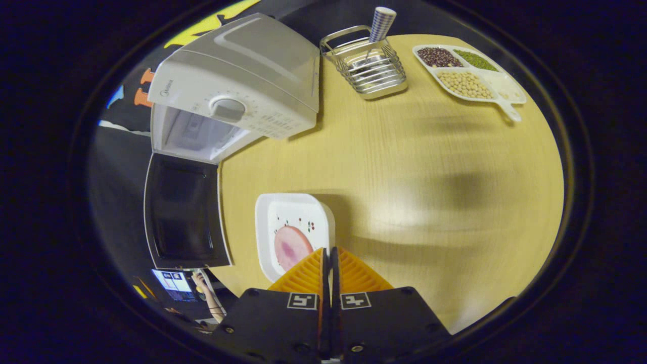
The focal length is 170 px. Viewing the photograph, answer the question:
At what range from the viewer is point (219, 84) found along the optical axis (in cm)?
9.8

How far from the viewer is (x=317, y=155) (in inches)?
9.02

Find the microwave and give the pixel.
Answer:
[242, 71]

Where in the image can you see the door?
[184,212]

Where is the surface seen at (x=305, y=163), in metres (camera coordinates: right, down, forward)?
(-0.029, -0.038, 0.241)

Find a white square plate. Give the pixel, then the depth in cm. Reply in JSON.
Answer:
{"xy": [288, 212], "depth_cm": 21.5}

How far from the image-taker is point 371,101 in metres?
0.191

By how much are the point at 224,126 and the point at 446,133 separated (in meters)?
0.451

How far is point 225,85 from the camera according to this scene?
103 mm

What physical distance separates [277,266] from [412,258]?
0.658 feet

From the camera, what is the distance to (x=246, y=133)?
276mm

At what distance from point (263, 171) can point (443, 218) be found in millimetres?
308

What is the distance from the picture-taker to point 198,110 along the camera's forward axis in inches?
5.04

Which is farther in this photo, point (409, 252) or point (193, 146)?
point (193, 146)

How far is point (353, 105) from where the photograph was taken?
205mm

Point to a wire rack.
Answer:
[366,67]

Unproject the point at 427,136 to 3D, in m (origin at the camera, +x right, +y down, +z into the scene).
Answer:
(0.118, -0.063, 0.151)

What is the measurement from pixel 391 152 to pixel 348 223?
4.28 inches

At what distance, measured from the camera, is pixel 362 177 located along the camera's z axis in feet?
0.617

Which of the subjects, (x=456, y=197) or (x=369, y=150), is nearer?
(x=456, y=197)
